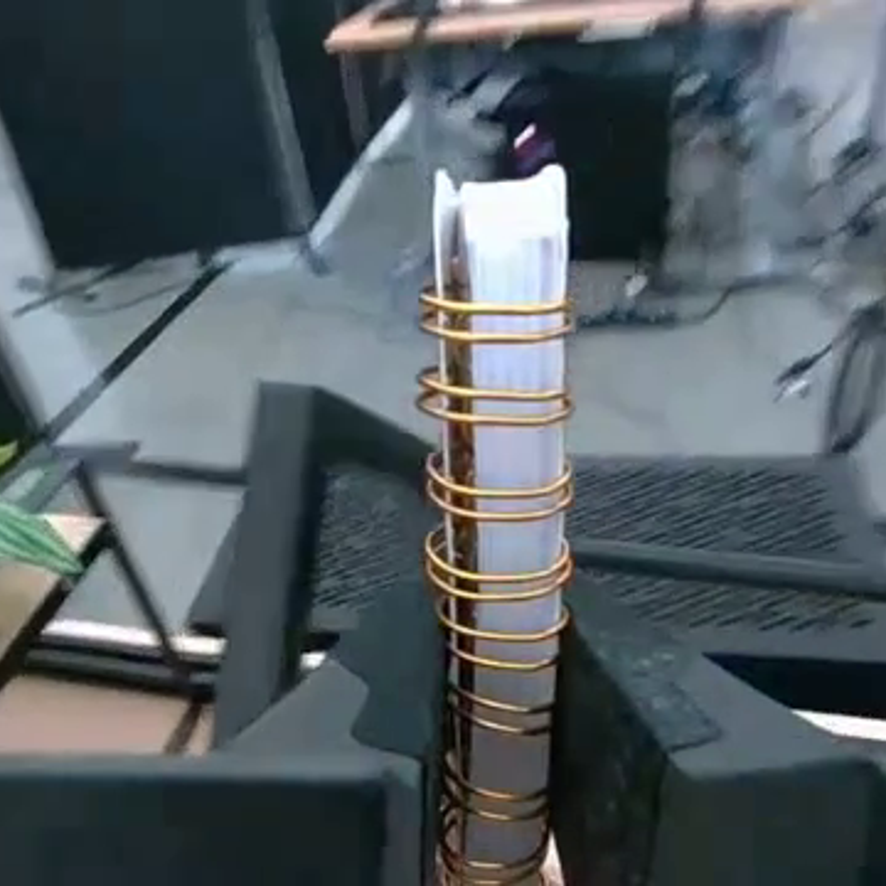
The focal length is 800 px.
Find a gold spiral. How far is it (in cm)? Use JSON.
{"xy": [451, 395], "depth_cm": 8.0}
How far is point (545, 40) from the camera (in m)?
2.114
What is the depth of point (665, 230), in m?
2.279
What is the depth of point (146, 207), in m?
2.731
